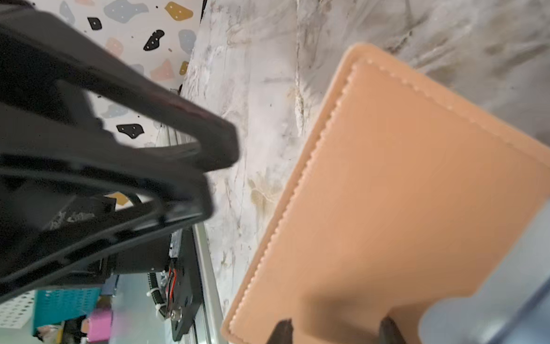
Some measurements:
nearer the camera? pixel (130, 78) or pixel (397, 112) pixel (397, 112)
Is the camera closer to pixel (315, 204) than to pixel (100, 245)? yes
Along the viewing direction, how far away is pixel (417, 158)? 75mm
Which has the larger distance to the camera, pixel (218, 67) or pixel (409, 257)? pixel (218, 67)
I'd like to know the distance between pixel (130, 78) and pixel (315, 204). 71mm
